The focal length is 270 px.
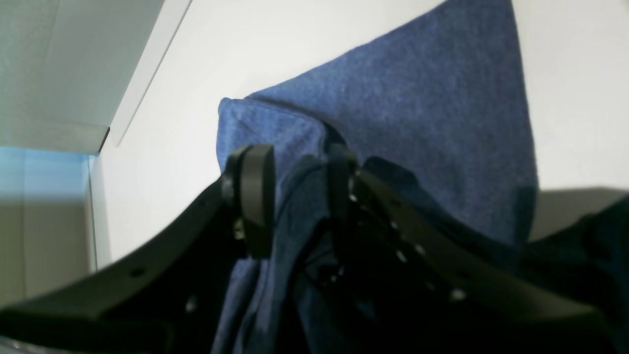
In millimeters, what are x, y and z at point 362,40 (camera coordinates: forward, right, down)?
(161, 29, -82)

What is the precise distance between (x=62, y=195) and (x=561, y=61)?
76.7 cm

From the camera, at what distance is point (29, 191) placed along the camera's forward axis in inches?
20.46

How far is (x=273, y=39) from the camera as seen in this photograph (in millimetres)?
221

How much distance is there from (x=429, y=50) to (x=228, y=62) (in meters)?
0.20

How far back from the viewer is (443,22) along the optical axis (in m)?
0.13

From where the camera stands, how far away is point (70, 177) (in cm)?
56.7

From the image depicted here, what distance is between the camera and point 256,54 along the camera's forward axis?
23.6cm

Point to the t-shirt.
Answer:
(417, 98)

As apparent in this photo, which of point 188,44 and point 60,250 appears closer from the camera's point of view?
point 188,44

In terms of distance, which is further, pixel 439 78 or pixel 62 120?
pixel 62 120

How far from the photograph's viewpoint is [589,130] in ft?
0.31

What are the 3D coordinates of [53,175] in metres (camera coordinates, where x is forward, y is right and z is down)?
(0.549, -0.540, -0.004)

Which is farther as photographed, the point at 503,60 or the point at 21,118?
the point at 21,118

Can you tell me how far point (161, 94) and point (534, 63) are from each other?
1.313 feet

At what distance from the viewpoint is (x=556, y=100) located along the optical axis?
100 mm

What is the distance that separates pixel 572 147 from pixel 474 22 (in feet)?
0.22

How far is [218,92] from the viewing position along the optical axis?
0.894 ft
